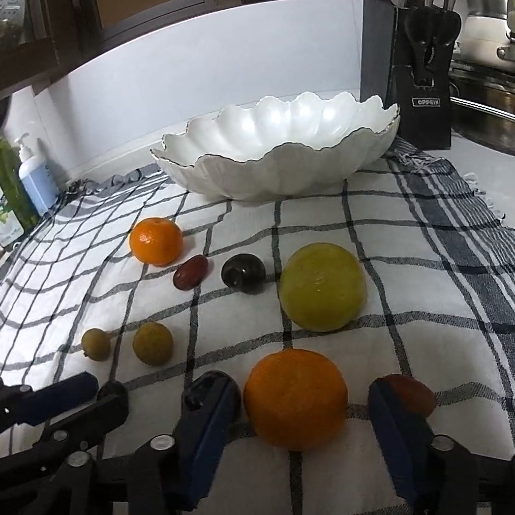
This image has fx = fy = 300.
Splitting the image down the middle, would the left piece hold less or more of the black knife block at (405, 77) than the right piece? less
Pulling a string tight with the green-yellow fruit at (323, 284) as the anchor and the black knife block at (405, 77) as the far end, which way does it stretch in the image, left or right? right
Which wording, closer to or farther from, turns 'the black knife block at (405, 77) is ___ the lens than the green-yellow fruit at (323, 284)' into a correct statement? farther from
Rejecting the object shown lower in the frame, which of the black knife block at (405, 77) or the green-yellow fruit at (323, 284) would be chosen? the black knife block
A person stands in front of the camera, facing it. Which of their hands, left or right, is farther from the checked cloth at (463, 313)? right
